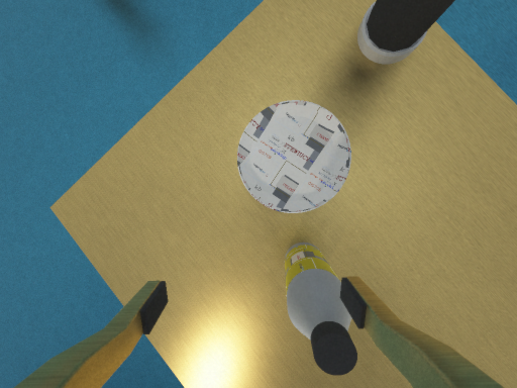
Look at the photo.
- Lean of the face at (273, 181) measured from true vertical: 90 degrees
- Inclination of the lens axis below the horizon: 83 degrees
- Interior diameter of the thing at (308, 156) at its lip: 168 mm
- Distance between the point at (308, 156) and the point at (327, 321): 225 mm
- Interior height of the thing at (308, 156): 15 mm
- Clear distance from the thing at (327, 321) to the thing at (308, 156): 51 mm
